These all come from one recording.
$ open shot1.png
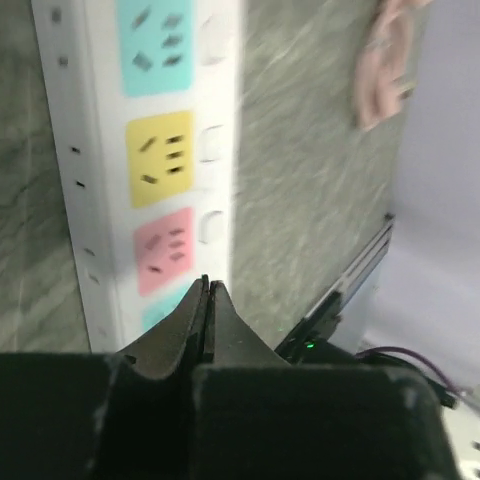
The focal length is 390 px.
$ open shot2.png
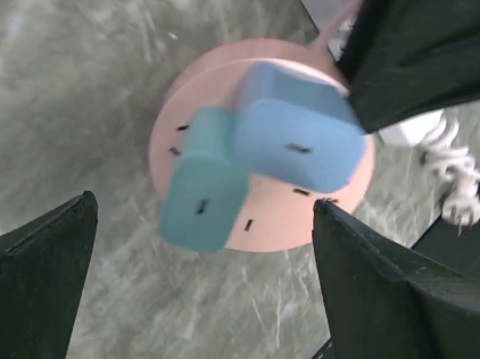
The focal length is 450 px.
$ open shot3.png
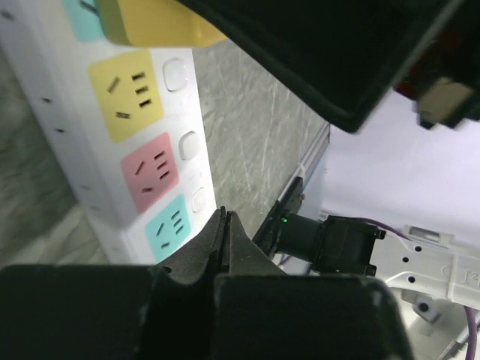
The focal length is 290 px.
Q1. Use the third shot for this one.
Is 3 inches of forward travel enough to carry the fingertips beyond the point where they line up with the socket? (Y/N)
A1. Y

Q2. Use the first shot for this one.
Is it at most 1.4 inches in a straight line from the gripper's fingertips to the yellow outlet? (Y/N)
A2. N

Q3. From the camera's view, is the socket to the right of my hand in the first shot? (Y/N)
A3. N

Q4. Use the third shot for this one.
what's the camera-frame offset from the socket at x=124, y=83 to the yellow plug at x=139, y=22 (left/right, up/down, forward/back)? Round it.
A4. right 1 inch, up 1 inch and back 1 inch

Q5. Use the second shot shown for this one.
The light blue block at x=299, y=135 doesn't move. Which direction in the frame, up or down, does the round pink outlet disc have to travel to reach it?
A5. up

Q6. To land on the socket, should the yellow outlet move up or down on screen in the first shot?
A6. up

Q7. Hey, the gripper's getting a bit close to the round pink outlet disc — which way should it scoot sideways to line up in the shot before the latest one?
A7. right

